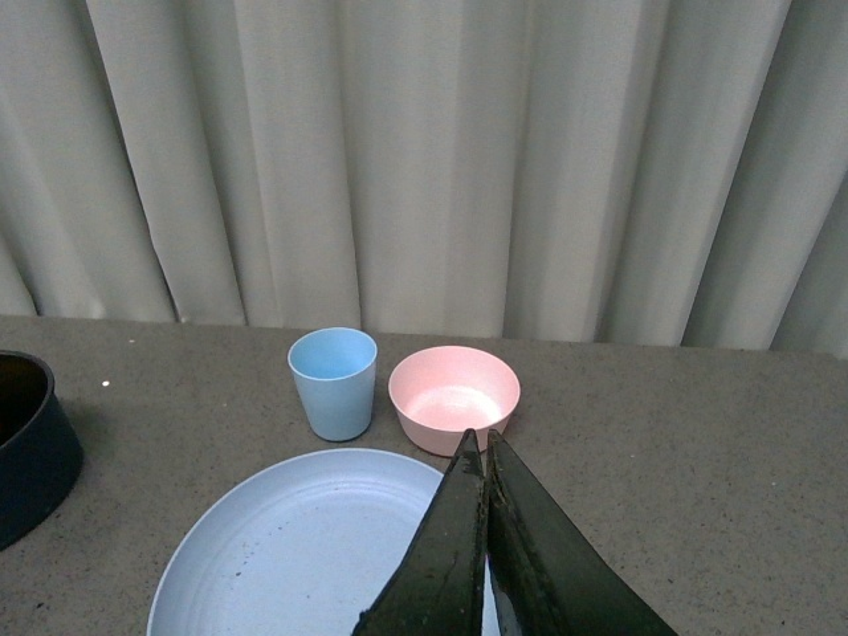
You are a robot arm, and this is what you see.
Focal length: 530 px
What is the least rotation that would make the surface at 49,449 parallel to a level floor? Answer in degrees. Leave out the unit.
88
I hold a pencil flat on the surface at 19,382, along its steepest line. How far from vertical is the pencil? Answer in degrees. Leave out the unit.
7
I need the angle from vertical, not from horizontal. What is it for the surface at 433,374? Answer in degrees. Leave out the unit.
18
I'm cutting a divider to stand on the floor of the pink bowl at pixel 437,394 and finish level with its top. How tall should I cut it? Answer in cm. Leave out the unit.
4.3
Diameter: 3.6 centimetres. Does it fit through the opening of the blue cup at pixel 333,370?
yes
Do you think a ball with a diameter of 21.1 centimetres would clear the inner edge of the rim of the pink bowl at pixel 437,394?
no
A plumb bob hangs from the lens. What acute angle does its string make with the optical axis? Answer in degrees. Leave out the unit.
58
